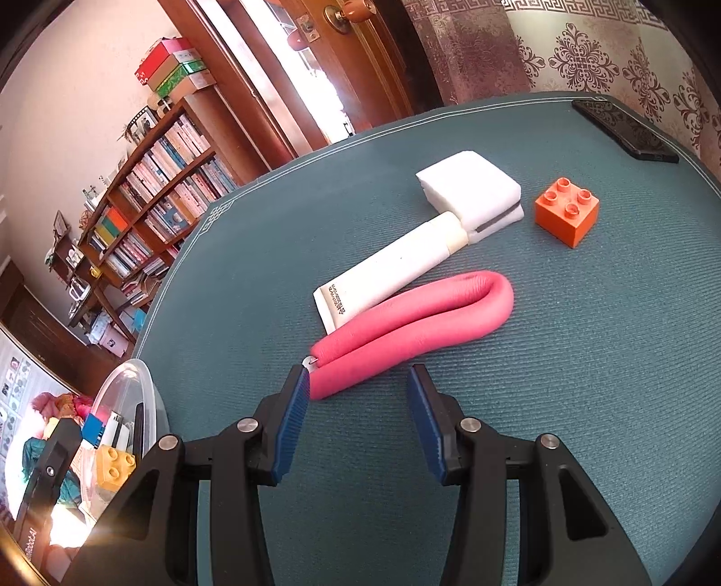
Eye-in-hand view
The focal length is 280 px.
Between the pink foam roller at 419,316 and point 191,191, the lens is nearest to the pink foam roller at 419,316.
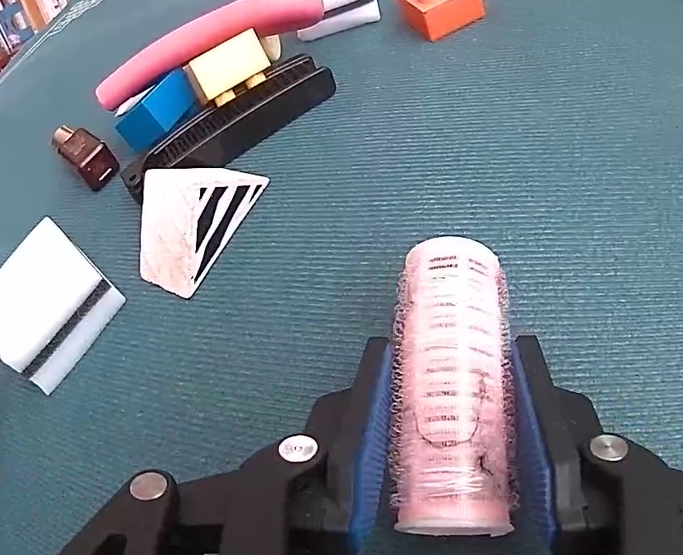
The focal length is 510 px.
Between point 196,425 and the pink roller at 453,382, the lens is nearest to the pink roller at 453,382.
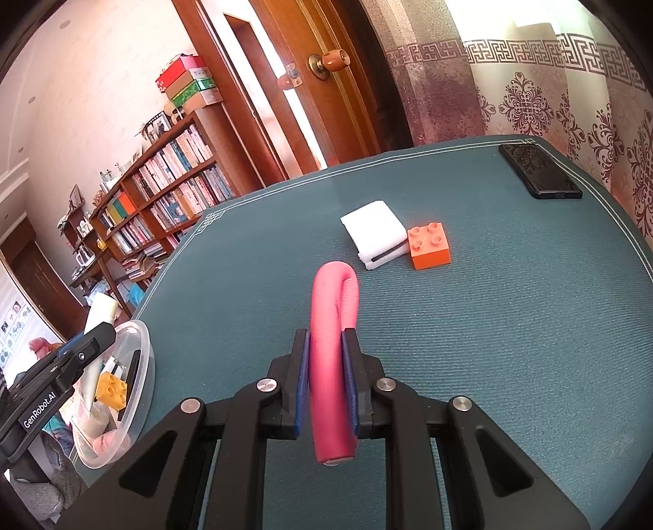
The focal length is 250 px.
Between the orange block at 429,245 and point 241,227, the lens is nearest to the orange block at 429,245.
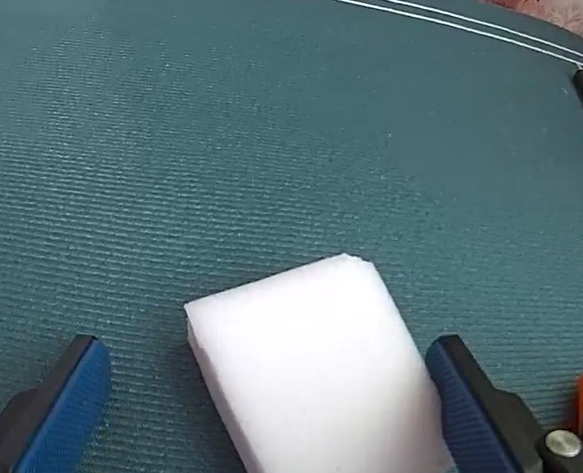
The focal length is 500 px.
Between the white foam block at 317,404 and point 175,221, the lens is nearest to the white foam block at 317,404.
